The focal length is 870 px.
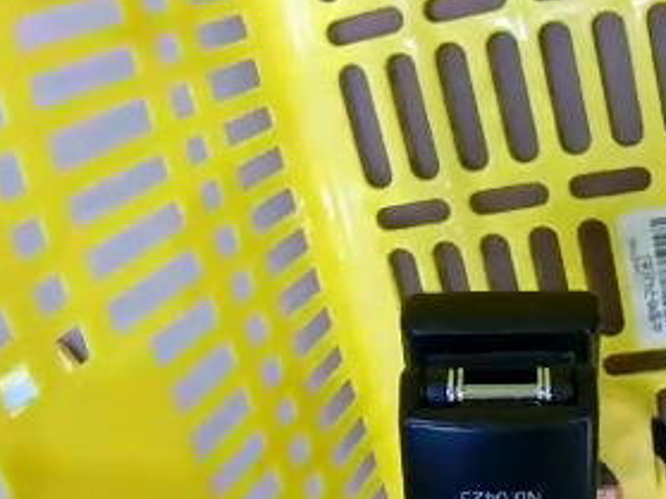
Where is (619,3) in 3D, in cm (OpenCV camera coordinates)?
(7.2, -6.6, 21.3)

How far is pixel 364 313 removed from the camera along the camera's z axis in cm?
27.3

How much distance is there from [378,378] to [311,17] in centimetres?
11.4

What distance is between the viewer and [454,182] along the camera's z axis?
252 mm

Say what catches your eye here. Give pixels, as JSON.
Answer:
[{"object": "yellow basket", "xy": [15, 354]}]

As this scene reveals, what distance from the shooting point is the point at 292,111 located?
25.6 centimetres

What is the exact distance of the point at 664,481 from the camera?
0.848 feet

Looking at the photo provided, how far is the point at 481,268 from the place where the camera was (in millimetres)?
256

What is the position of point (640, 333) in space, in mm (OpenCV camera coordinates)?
(90, 24, 244)

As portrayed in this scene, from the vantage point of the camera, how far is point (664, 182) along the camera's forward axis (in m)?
0.227

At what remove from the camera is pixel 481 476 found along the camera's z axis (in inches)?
4.29

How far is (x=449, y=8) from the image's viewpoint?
234 millimetres
